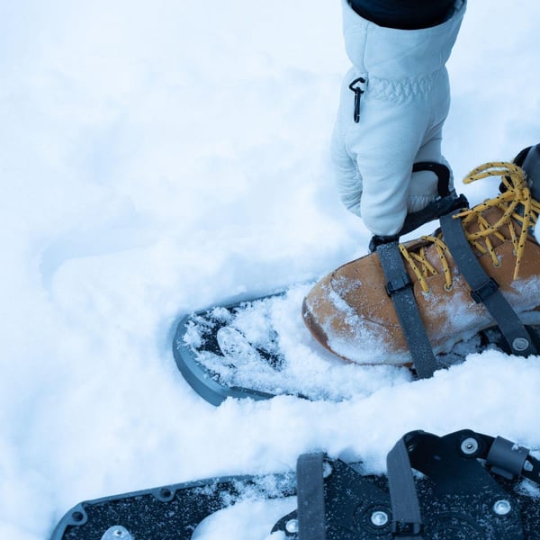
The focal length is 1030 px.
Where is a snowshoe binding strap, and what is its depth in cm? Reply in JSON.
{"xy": [486, 288], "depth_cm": 87.7}
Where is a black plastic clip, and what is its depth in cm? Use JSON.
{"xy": [357, 95], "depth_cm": 86.6}
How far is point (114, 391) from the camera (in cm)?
92.1
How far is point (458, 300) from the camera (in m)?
0.890
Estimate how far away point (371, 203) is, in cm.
91.9
